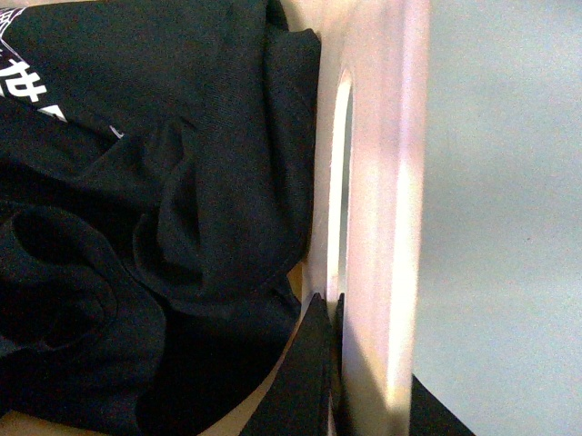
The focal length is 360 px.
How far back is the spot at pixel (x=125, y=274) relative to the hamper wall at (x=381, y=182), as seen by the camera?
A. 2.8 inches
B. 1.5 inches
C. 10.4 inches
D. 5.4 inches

D

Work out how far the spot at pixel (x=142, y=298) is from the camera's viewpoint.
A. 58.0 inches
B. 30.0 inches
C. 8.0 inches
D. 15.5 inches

C

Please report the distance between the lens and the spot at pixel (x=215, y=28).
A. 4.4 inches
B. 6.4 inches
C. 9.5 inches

B

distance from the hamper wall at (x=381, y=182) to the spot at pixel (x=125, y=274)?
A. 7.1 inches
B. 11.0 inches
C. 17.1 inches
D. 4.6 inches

A

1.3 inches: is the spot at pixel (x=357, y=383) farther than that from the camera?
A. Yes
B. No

A

